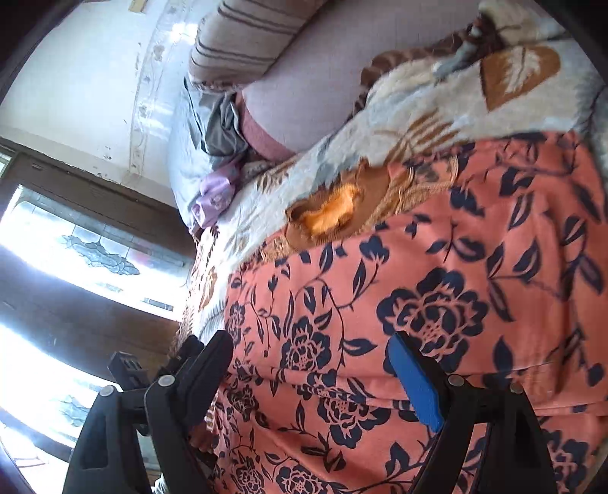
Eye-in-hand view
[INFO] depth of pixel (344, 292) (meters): 0.207
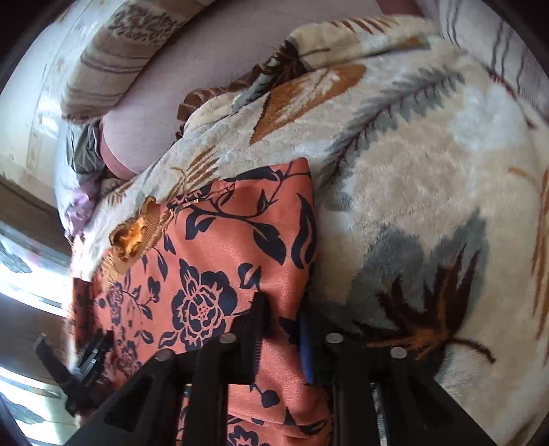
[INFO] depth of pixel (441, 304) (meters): 0.081
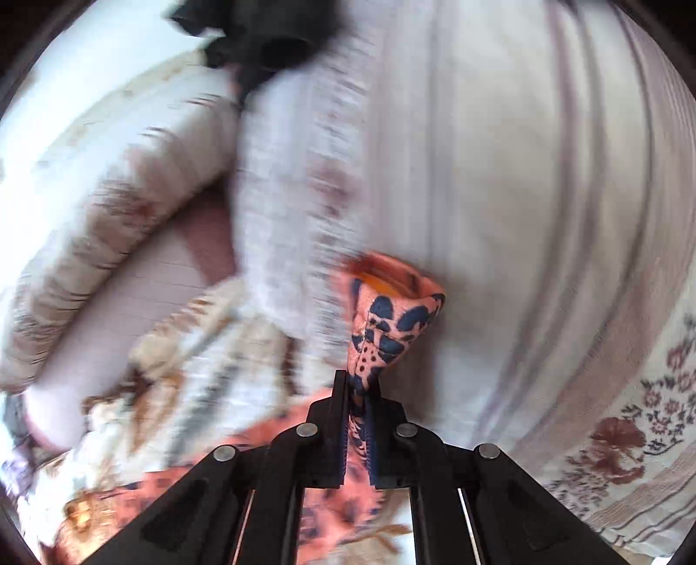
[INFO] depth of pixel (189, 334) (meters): 0.372
